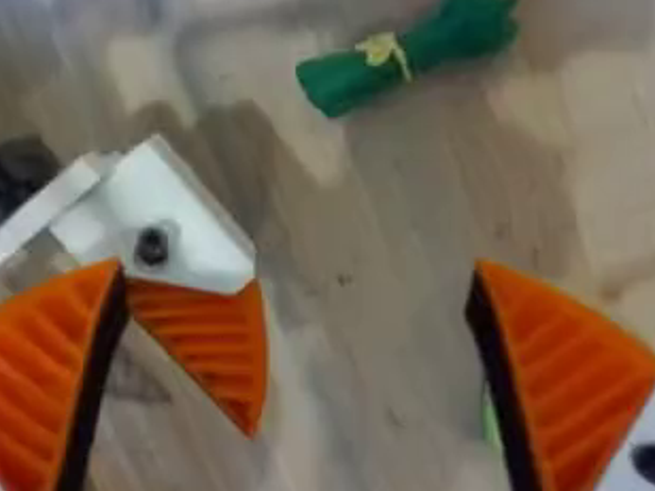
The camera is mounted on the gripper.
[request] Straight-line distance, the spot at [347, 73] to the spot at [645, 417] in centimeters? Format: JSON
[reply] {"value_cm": 25.7}
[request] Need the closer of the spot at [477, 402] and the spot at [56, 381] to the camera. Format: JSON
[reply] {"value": "spot at [56, 381]"}
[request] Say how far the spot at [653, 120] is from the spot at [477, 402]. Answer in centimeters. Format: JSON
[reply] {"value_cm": 16.7}
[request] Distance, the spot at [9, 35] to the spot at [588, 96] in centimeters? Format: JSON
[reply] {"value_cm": 28.2}
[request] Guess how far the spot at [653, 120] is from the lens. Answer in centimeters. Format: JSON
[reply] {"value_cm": 37.6}
